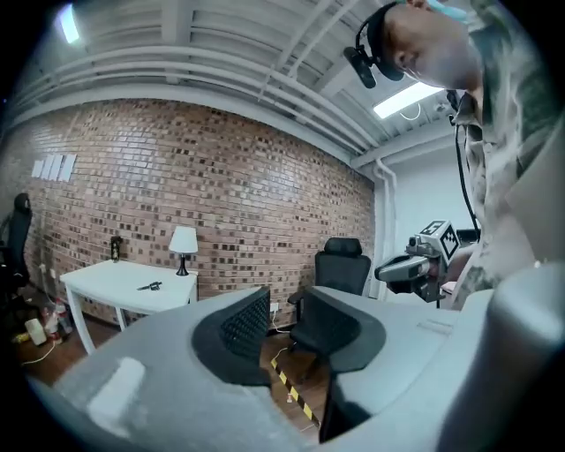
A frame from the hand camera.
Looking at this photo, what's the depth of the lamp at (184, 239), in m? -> 0.780 metres
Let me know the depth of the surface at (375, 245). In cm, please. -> 208.5 centimetres
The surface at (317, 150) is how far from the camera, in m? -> 1.603 metres
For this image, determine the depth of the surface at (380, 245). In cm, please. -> 201.8 centimetres
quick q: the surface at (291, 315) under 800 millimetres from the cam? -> No
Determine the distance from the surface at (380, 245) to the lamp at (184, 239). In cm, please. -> 267.3 centimetres
